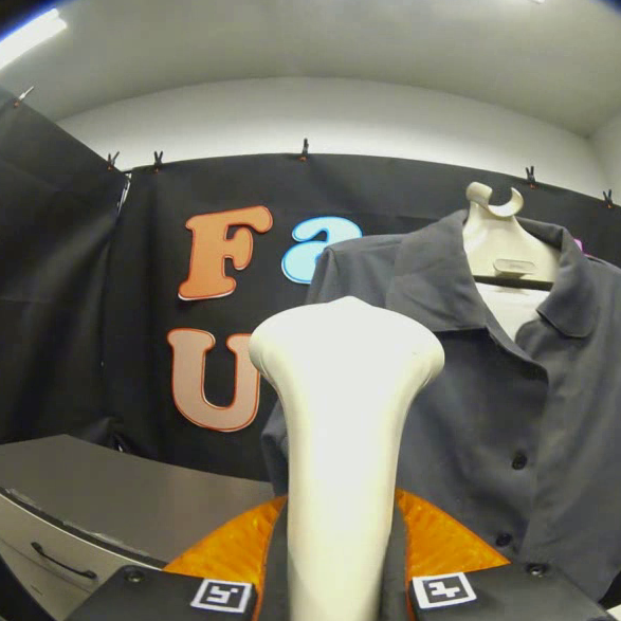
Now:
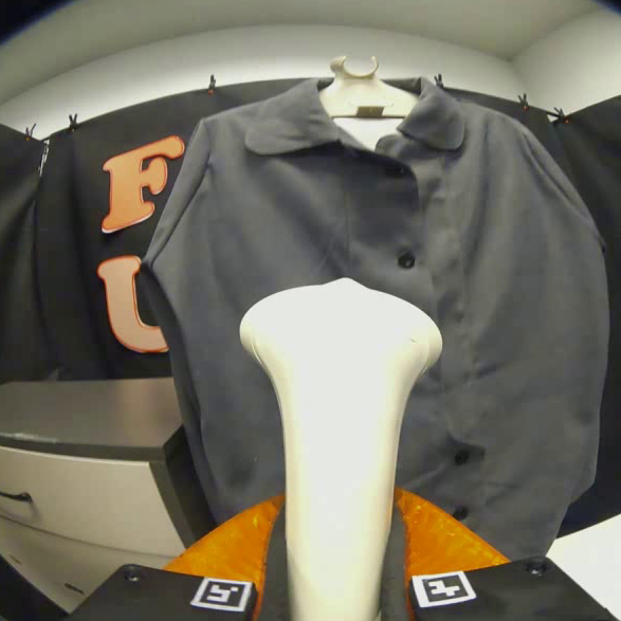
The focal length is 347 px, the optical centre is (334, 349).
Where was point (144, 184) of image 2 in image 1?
[227, 255]
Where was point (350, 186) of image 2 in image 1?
[485, 383]
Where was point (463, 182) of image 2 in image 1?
[585, 374]
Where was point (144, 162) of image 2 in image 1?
[229, 229]
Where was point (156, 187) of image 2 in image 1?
[239, 262]
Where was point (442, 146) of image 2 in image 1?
[575, 334]
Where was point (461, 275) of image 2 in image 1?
[562, 476]
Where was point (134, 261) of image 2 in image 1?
[208, 338]
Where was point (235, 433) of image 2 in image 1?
hidden
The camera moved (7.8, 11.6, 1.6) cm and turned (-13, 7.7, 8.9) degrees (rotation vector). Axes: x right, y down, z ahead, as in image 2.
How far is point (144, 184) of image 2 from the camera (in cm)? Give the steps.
Match in image 1: (227, 255)
Lens distortion: too large to triangulate
Depth ~ 86.1 cm
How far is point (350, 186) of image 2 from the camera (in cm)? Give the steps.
Match in image 1: (485, 383)
Lens distortion: too large to triangulate
Depth ~ 27.6 cm
